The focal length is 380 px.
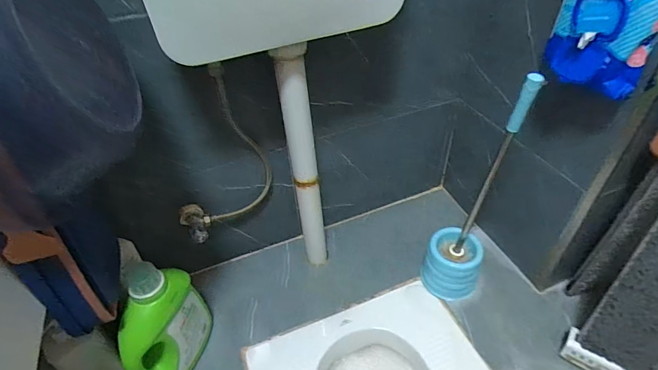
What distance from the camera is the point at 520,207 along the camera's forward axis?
0.811 m

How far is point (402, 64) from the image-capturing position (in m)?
0.800

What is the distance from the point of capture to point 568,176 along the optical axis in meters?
0.691

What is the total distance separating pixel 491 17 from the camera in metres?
0.731

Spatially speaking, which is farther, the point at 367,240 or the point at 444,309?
the point at 367,240

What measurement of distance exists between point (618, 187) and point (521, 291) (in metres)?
0.316

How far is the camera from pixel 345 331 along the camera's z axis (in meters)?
0.807

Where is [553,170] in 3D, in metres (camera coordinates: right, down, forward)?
(0.413, -0.026, 0.702)

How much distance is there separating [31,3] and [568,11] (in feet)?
2.182

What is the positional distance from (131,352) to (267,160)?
1.345 ft

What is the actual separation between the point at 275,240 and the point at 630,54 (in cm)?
74.1

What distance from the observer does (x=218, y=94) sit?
606mm

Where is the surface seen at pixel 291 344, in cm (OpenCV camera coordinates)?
(-7.8, 33.3, 79.5)

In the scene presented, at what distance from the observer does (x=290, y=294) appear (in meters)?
0.889

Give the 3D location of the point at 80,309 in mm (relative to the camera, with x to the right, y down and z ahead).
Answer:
(-356, 178, 548)

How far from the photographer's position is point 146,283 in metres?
0.619

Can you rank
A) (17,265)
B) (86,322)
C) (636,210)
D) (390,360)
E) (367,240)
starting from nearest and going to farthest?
1. (17,265)
2. (86,322)
3. (636,210)
4. (390,360)
5. (367,240)

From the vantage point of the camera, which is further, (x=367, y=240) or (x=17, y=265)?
(x=367, y=240)

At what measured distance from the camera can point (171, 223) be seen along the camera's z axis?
2.597 feet

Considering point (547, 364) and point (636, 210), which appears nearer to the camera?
point (636, 210)

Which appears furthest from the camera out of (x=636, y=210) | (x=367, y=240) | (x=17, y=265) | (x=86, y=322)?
(x=367, y=240)

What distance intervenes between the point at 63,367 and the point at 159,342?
0.500ft

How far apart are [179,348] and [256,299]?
208 millimetres
